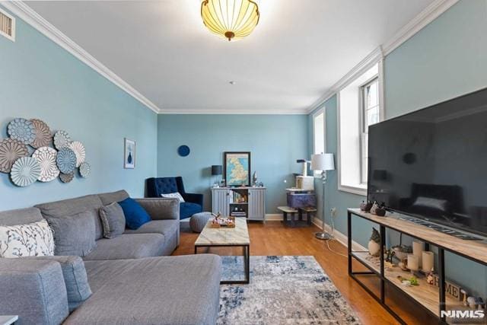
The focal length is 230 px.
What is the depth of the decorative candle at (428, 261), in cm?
186.8
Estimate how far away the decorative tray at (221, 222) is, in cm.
301.6
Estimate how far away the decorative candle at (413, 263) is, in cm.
193.8
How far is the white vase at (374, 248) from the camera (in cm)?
239.8
